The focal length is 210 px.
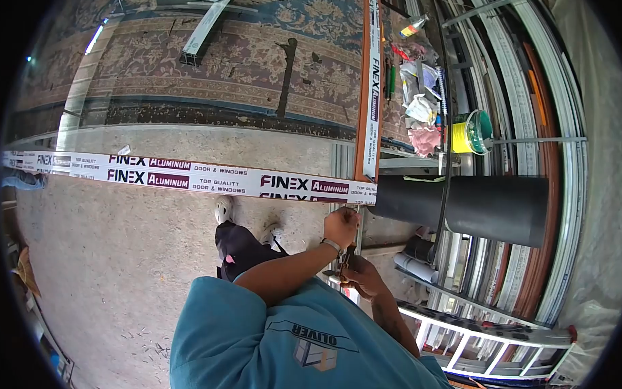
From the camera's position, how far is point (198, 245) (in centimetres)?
105.3

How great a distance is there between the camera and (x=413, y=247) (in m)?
1.654

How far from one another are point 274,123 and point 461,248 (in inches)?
57.88

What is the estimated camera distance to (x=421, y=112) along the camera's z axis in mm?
610

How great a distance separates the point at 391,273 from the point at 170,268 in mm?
1729

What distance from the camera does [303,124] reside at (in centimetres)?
50.0

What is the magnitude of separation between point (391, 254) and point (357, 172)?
1.444 meters

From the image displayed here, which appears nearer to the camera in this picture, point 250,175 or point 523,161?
point 250,175

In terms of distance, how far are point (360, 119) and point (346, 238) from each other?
28.9 cm

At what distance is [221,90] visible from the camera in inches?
16.10

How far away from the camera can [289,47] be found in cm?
46.0

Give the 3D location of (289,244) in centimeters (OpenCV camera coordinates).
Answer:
(-13.7, 31.6, 129.5)

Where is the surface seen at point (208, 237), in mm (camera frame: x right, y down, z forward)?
(-591, 245, 1084)

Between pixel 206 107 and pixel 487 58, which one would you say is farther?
pixel 487 58

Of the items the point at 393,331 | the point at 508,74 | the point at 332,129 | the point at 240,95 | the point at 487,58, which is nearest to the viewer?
the point at 393,331

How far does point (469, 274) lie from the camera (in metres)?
1.073

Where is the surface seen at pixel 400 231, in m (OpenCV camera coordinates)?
(0.766, 0.319, 1.670)

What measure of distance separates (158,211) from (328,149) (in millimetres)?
1099

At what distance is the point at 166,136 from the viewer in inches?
35.74

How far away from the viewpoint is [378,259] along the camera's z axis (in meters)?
1.603

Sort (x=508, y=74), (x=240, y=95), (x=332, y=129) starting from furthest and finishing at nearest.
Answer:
(x=508, y=74) > (x=332, y=129) > (x=240, y=95)

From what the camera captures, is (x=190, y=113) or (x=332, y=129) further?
(x=332, y=129)

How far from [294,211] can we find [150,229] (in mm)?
900
